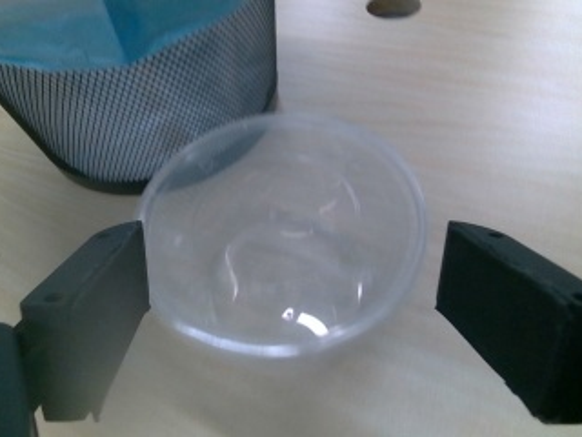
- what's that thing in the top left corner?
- a dark mesh bin with a blue liner
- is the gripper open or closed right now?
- it's open
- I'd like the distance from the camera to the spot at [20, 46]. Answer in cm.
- 14.3cm
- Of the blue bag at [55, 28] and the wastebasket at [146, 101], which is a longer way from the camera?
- the wastebasket
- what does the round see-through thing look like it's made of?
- clear plastic
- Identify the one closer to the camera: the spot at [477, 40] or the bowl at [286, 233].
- the bowl at [286, 233]
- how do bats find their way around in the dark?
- most of them use echolocation, making sounds and listening for the echoes.
